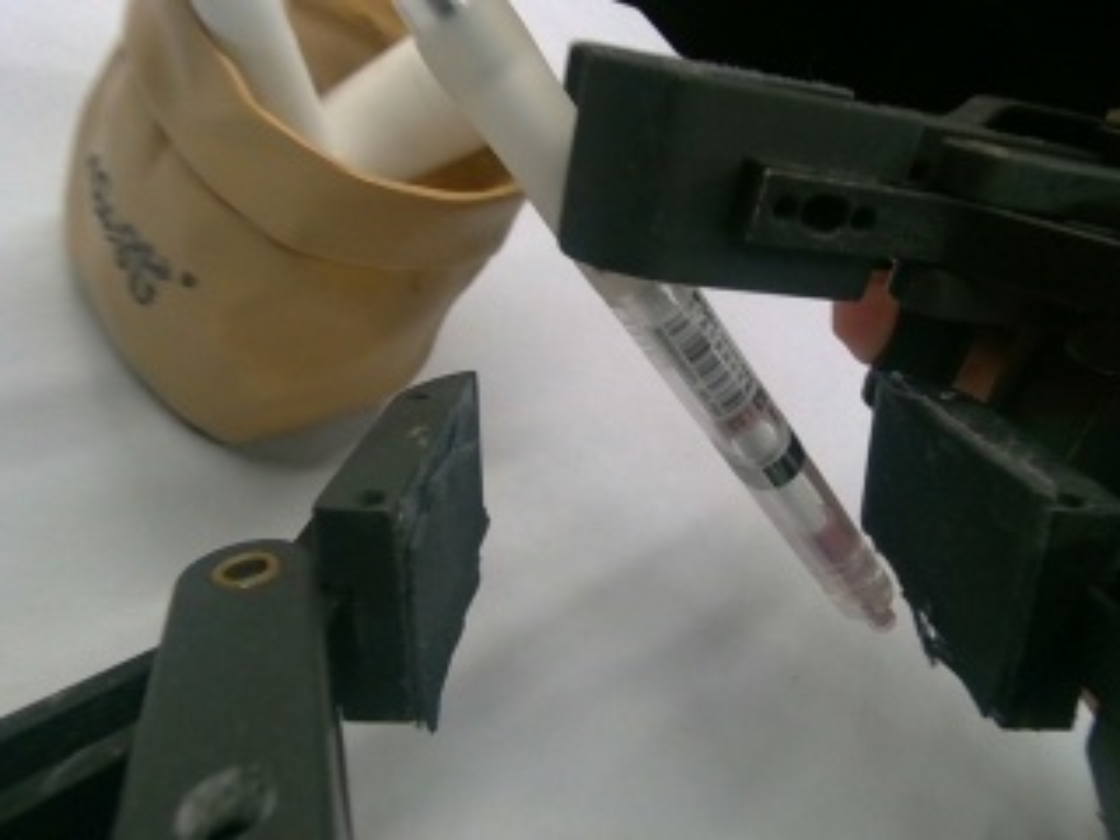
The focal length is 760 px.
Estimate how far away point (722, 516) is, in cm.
24.8
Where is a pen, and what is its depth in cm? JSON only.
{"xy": [477, 47], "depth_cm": 8.2}
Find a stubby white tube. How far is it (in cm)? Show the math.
Position in the image: (260, 43)
Edges: (246, 83), (299, 48)
Size in the image = √((299 - 246)² + (83 - 48)²) = 64 px
Actual size ≈ 1.0 cm
Depth = focal length · actual size / size in the image = 760 · 1.0 / 64 = 11.9 cm
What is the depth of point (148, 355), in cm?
14.9
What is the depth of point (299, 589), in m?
0.068
